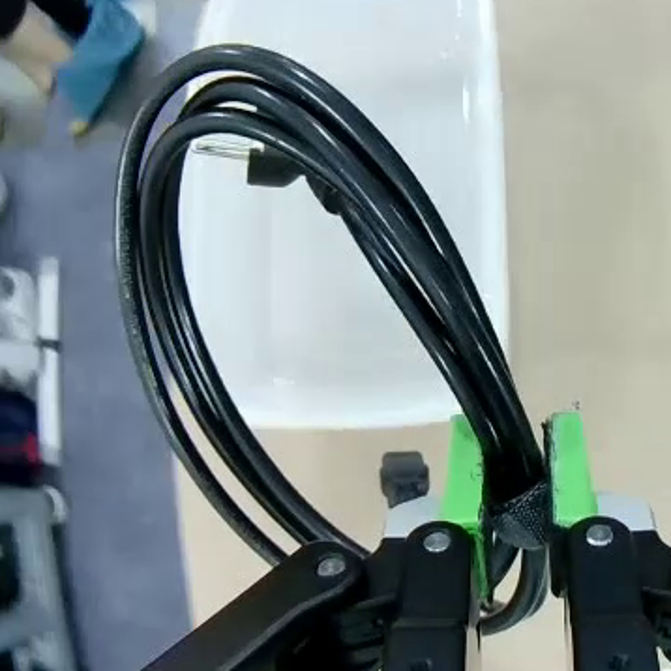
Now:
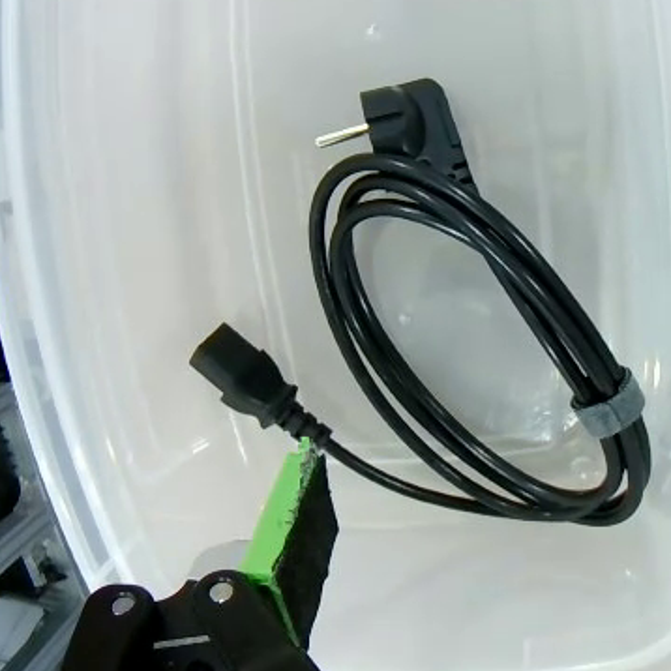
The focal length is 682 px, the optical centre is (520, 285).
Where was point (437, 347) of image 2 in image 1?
[392, 296]
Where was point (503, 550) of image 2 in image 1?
[425, 434]
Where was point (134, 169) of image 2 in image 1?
[245, 183]
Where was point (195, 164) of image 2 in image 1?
[274, 193]
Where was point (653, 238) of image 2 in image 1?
[509, 239]
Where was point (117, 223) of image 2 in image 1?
[235, 203]
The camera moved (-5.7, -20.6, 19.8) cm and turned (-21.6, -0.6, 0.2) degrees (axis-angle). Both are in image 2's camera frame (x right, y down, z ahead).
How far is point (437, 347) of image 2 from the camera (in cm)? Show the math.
Same point in image 1: (392, 296)
Lens distortion: small
Corrected for the turn = (392, 296) rotated by (21.6, 0.6, -0.2) degrees = (391, 28)
Parallax in y = 28 - 347 = -319 px
Pixels from centre = 28 - 285 = -257 px
Depth = (focal length · move down - pixels from centre · move ahead) / parallax = (682 · (-20.6) - (-257) · 19.8) / (-319) = (-14049.2 - (-5088.6)) / (-319) = -8960.6 / (-319) = 28.1 cm
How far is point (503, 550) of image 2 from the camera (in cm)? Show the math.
Same point in image 1: (425, 434)
Lens distortion: too large to triangulate
Estimated depth ≈ 30.9 cm
